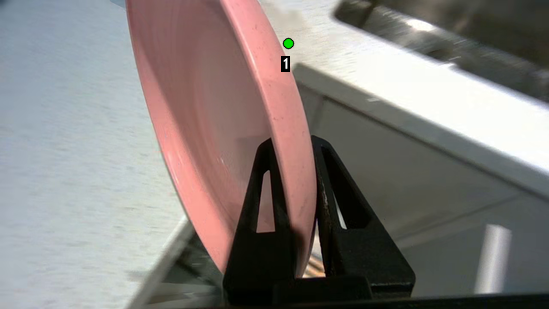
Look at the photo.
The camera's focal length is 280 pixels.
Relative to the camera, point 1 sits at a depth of 389 mm.
